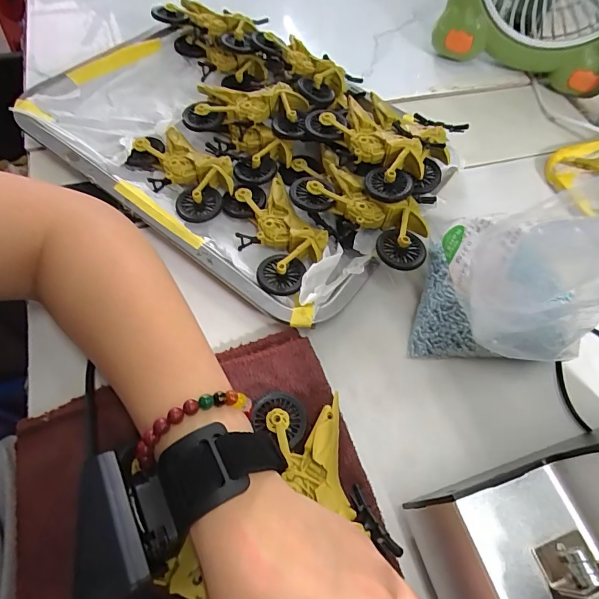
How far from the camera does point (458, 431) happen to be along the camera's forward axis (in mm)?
284

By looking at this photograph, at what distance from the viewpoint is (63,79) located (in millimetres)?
373

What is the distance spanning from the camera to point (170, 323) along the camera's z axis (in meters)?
0.245

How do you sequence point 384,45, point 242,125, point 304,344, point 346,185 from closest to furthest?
1. point 304,344
2. point 346,185
3. point 242,125
4. point 384,45

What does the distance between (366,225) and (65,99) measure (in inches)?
11.94

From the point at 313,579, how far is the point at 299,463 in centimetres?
7.5

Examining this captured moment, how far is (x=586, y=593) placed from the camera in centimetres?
15.6

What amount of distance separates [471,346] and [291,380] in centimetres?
13.1

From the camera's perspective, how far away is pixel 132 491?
0.645 feet

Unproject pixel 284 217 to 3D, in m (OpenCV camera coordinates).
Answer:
(-0.012, -0.067, 0.330)

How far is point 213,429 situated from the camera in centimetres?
19.9

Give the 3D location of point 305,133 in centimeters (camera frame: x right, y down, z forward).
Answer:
(0.5, -14.5, 35.3)

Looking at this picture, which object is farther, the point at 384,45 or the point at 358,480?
the point at 384,45

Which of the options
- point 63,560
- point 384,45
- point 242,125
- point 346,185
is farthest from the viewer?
point 384,45

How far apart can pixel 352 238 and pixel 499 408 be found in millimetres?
164

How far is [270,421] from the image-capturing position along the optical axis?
9.96 inches

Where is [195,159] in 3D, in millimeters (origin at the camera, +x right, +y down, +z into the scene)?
(-88, -119, 345)

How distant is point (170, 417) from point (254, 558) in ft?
0.242

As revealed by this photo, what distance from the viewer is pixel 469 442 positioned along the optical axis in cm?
28.0

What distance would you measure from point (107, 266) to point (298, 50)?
0.957ft

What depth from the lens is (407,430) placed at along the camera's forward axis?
0.284 meters

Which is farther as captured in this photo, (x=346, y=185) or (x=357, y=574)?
(x=346, y=185)

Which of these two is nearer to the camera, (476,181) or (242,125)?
(242,125)
